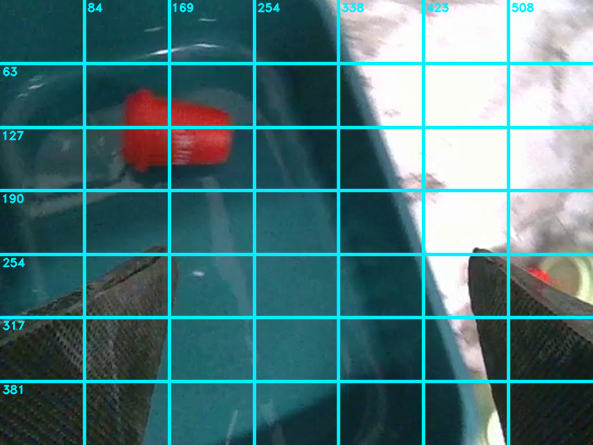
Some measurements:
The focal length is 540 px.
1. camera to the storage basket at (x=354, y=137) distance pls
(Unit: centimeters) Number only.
22.4
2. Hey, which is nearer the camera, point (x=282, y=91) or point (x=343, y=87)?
point (x=343, y=87)
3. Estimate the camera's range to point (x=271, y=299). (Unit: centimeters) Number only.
25.6
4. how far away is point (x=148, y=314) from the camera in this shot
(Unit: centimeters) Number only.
13.0
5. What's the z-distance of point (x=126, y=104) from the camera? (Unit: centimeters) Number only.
23.5
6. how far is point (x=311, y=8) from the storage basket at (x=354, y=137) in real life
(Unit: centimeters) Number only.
5.6
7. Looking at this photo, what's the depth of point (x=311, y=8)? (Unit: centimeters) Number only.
21.9
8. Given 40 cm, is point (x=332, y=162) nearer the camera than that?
Yes
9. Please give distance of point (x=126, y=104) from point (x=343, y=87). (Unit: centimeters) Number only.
9.4
